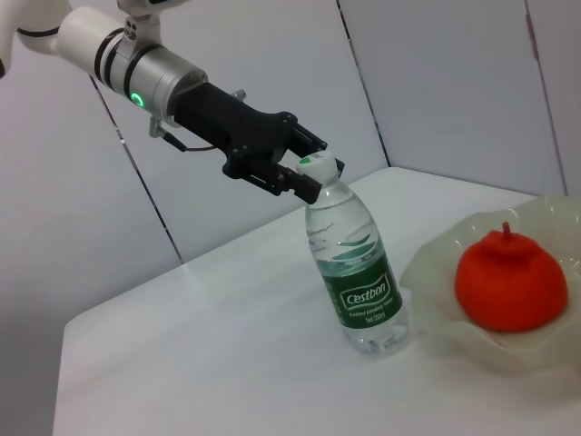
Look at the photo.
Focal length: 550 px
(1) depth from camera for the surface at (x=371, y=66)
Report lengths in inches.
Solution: It's roughly 35.3 in from the lens.
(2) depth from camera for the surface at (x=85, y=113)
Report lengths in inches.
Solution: It's roughly 32.4 in from the lens.
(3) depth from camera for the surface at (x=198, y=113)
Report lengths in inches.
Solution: It's roughly 17.8 in from the lens.
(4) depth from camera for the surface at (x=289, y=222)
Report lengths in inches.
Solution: It's roughly 35.3 in from the lens.
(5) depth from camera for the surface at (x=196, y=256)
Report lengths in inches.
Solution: It's roughly 36.7 in from the lens.
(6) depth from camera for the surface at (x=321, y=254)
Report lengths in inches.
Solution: It's roughly 18.1 in from the lens.
